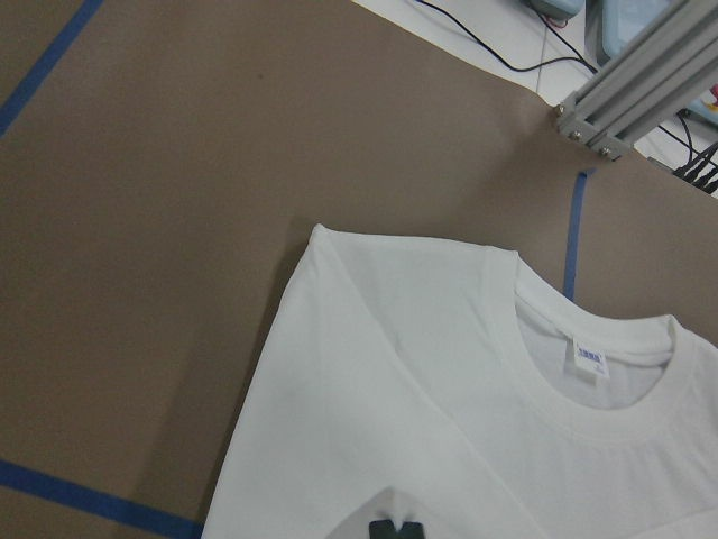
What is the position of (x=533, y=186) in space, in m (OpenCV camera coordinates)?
(0.145, -0.072, 0.436)

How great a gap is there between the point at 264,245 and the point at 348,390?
105mm

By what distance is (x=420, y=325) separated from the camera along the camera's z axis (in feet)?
1.150

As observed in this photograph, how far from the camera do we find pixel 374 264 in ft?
1.167

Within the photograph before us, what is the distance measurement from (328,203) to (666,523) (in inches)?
12.64

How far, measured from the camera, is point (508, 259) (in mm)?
397

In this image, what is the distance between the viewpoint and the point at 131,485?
0.857 ft

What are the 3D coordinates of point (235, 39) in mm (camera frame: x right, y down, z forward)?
(-92, -172, 386)

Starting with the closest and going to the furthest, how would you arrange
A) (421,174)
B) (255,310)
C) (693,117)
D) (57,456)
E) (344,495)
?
(57,456) → (344,495) → (255,310) → (421,174) → (693,117)

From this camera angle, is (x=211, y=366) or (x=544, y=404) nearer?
(x=211, y=366)

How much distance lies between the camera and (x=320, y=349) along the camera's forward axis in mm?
320

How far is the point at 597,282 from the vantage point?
42.1 centimetres

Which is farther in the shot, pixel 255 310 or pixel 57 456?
pixel 255 310

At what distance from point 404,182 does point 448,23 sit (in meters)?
0.353

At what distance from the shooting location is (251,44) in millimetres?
390

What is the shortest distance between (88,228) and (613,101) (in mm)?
401

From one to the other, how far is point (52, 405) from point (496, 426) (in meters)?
0.259

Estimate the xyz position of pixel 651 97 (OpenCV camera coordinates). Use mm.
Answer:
(229, -138, 409)

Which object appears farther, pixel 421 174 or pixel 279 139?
pixel 421 174

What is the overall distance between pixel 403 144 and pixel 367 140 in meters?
0.030

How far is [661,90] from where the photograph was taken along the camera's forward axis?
400 millimetres

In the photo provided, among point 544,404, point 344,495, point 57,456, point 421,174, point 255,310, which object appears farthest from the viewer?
point 421,174

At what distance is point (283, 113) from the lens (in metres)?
0.377
